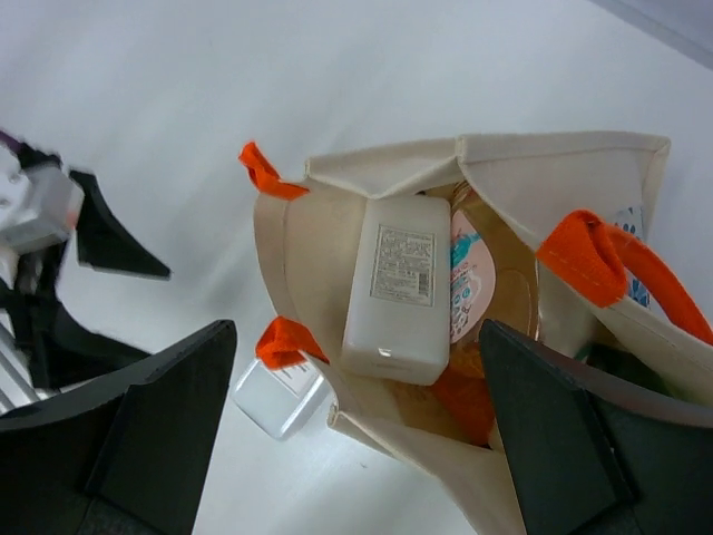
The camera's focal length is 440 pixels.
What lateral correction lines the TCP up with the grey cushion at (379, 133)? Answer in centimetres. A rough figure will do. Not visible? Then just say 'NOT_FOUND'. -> NOT_FOUND
Any soft canvas bag in view? Return a boolean. -> true
